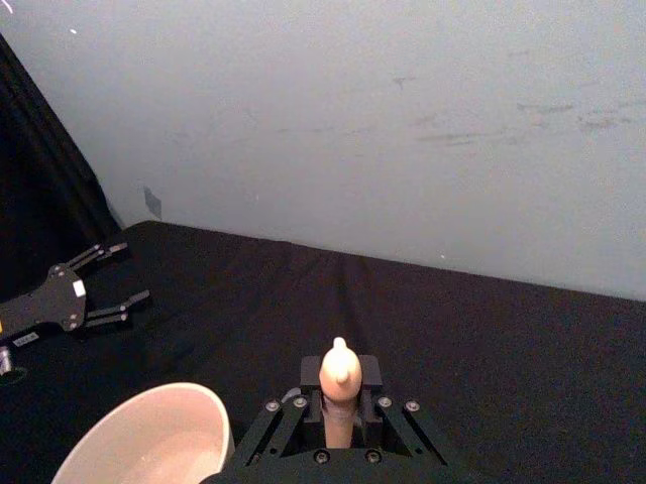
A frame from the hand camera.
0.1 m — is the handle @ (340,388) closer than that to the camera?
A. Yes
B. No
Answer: B
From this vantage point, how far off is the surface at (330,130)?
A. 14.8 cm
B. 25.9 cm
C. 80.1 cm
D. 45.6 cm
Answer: D
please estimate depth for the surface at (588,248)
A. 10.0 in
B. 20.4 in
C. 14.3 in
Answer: C
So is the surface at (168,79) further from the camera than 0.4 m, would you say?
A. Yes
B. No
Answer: A
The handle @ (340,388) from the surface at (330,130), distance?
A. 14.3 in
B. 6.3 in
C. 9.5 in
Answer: A
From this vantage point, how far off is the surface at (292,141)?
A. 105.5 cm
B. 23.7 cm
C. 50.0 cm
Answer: C
